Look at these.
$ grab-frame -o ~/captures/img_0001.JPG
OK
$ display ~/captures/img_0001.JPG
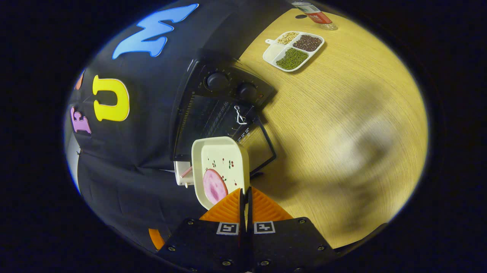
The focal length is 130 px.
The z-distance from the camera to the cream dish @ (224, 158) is 18cm.
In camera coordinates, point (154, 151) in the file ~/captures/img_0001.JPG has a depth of 69cm.
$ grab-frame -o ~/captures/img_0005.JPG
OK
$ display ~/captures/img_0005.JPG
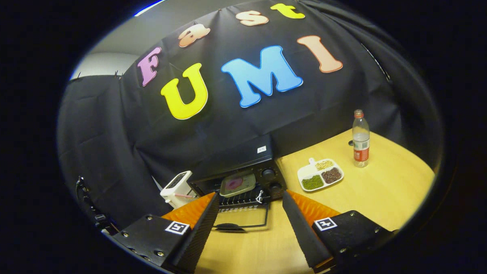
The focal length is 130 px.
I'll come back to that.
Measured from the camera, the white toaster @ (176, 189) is 43cm away.
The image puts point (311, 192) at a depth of 34cm.
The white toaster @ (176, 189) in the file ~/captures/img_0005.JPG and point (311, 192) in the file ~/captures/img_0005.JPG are 50cm apart.
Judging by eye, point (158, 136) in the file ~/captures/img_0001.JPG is 62cm from the camera.
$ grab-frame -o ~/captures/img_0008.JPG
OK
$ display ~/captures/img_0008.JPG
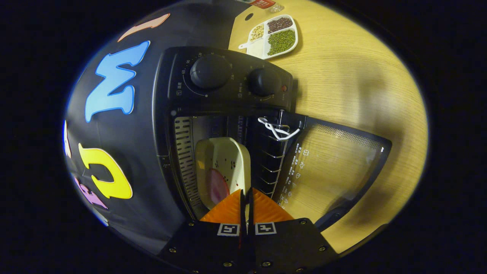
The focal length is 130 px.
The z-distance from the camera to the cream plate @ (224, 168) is 17cm.
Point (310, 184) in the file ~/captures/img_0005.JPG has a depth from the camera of 37cm.
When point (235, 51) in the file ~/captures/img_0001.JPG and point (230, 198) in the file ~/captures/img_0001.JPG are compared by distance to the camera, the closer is point (230, 198) in the file ~/captures/img_0001.JPG.
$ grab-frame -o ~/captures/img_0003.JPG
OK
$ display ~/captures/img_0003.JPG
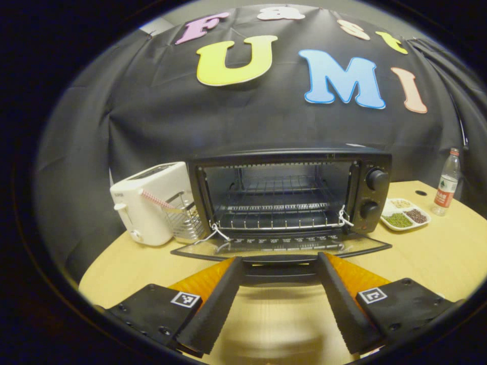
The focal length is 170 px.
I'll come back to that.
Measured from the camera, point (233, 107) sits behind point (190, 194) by 12cm.
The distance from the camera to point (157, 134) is 62cm.
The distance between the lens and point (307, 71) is 46cm.
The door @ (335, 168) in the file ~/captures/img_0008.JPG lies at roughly 13cm from the camera.
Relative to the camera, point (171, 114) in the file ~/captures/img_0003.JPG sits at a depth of 59cm.
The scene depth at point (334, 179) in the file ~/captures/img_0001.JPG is 14cm.
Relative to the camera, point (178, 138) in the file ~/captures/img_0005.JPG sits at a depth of 72cm.
